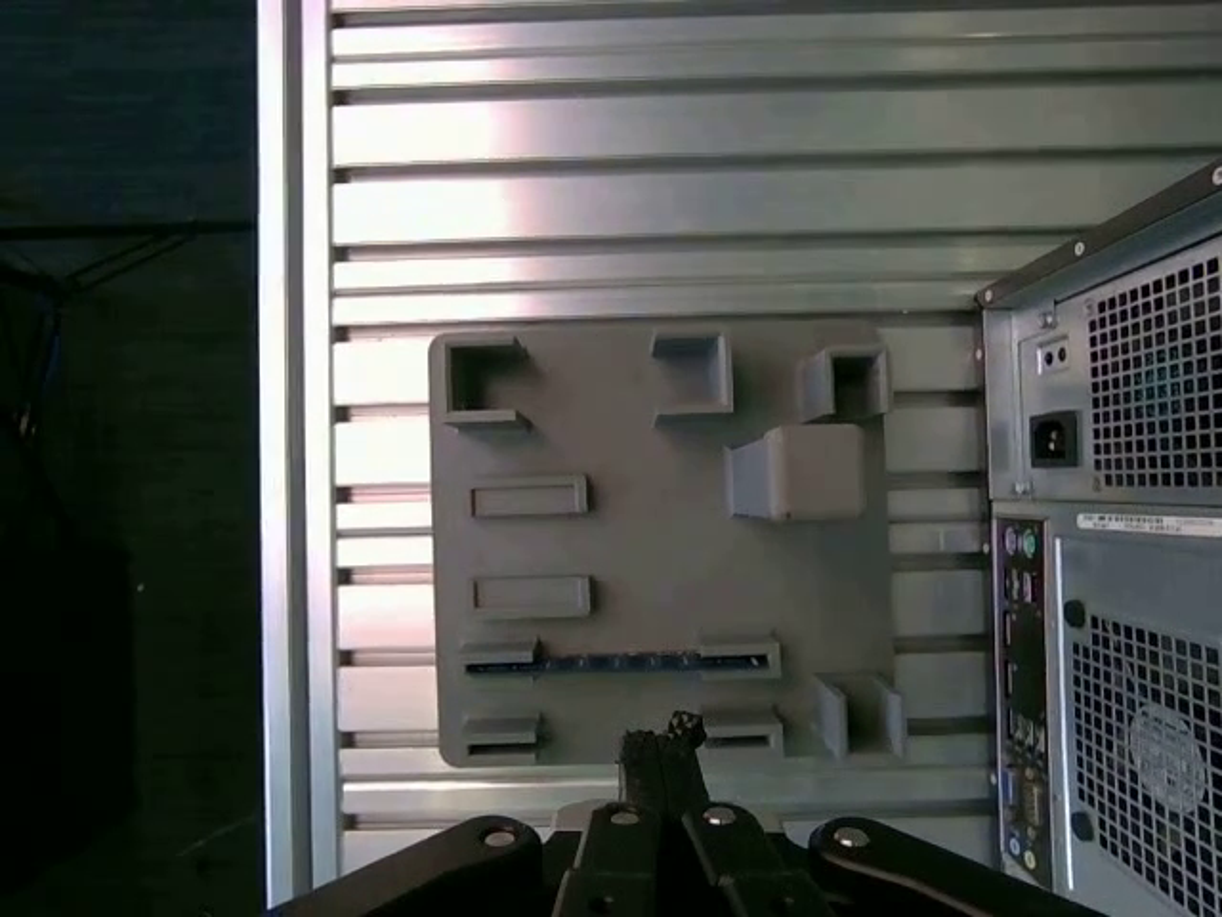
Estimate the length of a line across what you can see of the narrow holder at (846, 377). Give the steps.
Actual size ≈ 4.0 cm
Edges: (799, 386), (888, 381)
Size in the image = sqrt((888 - 799)^2 + (386 - 381)^2) = 89 px
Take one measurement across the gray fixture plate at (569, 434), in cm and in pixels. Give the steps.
Actual size ≈ 21.6 cm
Edges: (435, 548), (885, 532)
Size in the image = sqrt((885 - 435)^2 + (548 - 532)^2) = 450 px
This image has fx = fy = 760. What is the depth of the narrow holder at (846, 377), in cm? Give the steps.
Distance = focal length * actual size / size in the image = 760 * 4.0 / 89 = 34.2 cm
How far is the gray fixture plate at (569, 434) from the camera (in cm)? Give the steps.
Distance = focal length * actual size / size in the image = 760 * 21.6 / 450 = 36.5 cm
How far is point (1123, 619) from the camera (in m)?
0.263
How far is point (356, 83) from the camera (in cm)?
37.7
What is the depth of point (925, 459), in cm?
36.8
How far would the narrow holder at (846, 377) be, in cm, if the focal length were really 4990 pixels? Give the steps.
Distance = focal length * actual size / size in the image = 4990 * 4.0 / 89 = 224.3 cm
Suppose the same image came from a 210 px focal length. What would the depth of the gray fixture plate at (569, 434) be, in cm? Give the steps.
Distance = focal length * actual size / size in the image = 210 * 21.6 / 450 = 10.1 cm
